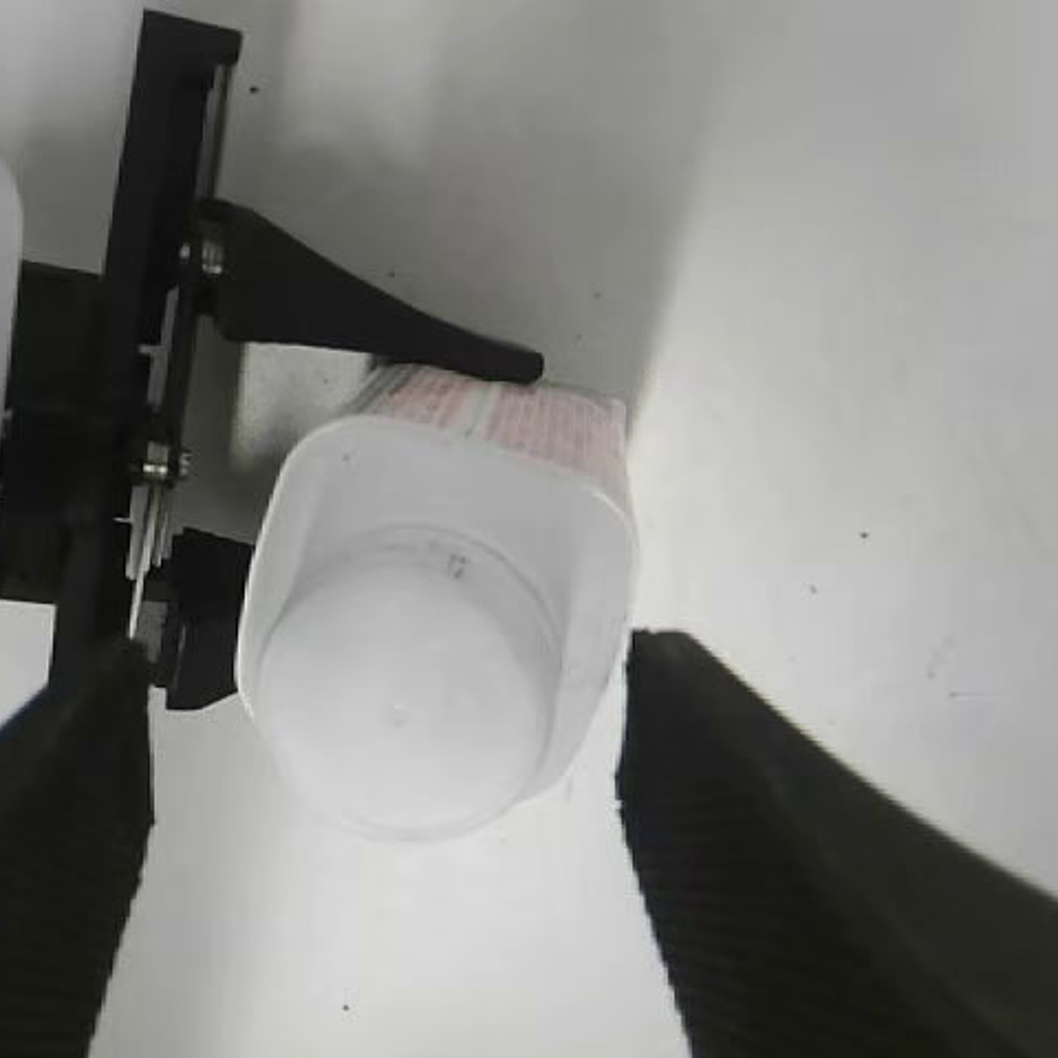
the cap at (400, 695) / the bottle at (571, 472) distance - 4.4 cm
the cap est. width - 3.7 cm
